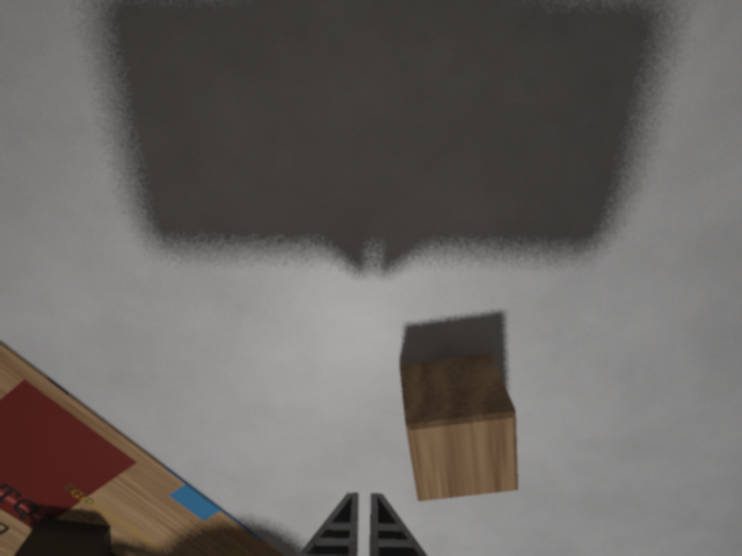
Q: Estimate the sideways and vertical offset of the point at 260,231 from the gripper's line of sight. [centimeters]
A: left: 3.8 cm, up: 4.8 cm
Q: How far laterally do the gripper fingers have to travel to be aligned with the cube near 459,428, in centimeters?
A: right: 3.1 cm
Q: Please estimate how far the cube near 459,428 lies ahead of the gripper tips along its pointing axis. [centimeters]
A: 3.8 cm
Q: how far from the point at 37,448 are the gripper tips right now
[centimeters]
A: 16.9 cm
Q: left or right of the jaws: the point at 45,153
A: left
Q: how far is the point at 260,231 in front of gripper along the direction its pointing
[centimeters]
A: 7.5 cm
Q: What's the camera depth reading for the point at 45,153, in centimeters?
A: 15.0 cm
